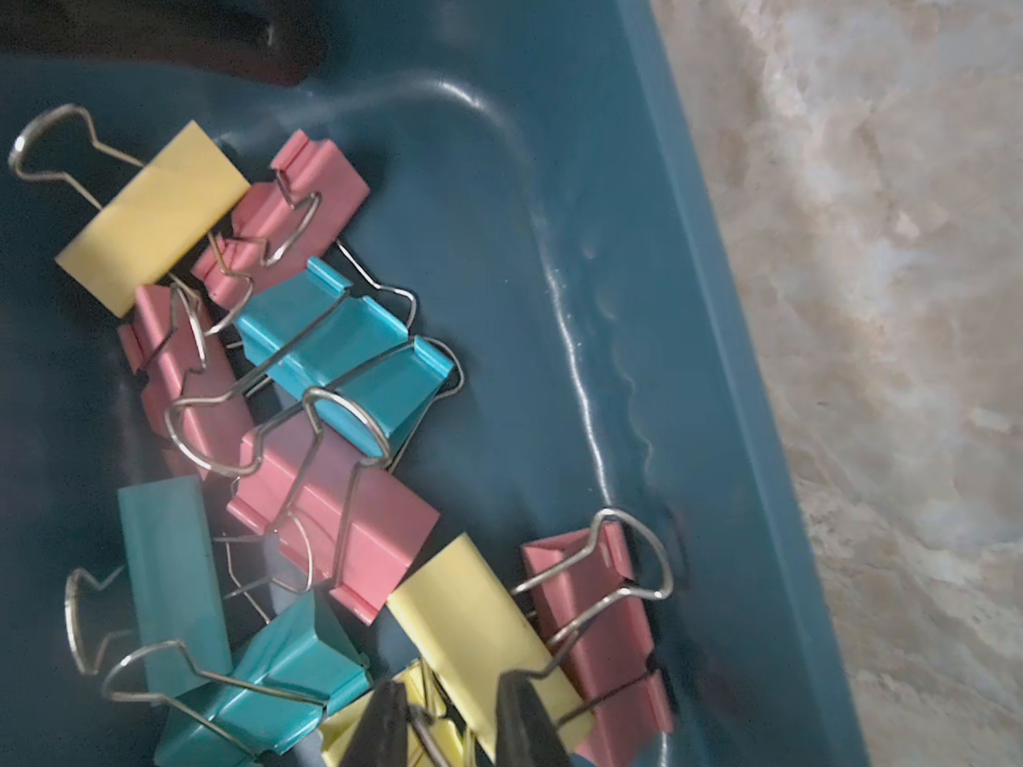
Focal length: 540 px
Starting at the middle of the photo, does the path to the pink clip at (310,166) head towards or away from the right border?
away from
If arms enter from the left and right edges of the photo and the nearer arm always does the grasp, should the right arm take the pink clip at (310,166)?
no
